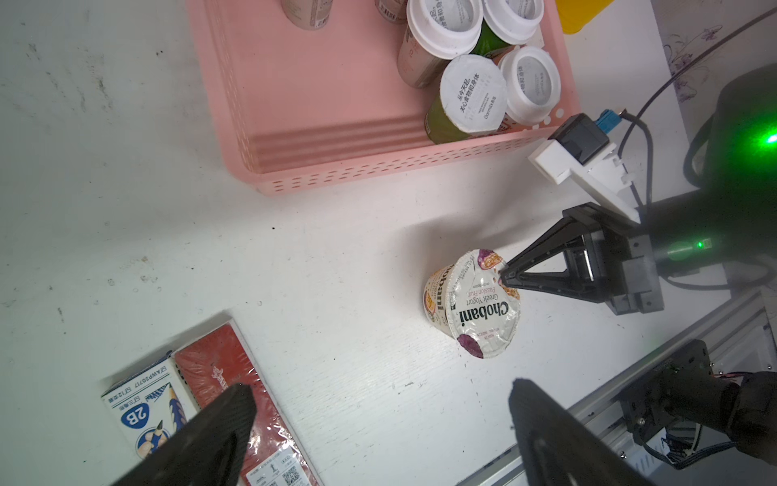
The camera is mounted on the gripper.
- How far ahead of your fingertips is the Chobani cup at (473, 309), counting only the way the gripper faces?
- Roughly 127 millimetres.
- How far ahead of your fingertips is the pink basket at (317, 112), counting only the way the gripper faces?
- Roughly 244 millimetres.
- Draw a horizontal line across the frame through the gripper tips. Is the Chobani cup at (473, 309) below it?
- No.
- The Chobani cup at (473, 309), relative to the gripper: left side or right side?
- I'm going with right.
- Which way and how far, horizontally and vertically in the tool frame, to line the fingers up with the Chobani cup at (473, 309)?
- The gripper should go 80 millimetres right and 73 millimetres down.
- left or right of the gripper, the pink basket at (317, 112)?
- Confirmed: left.
